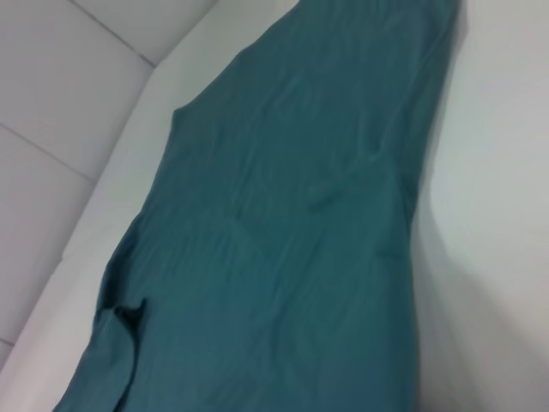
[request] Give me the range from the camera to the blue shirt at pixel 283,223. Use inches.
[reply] ~16.9 in
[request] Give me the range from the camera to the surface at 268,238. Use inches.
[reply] ~17.2 in
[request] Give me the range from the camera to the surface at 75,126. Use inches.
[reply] ~46.7 in
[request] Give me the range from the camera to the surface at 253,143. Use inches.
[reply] ~23.1 in
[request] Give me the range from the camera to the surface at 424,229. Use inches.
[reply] ~12.3 in
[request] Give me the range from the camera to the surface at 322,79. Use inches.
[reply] ~20.9 in
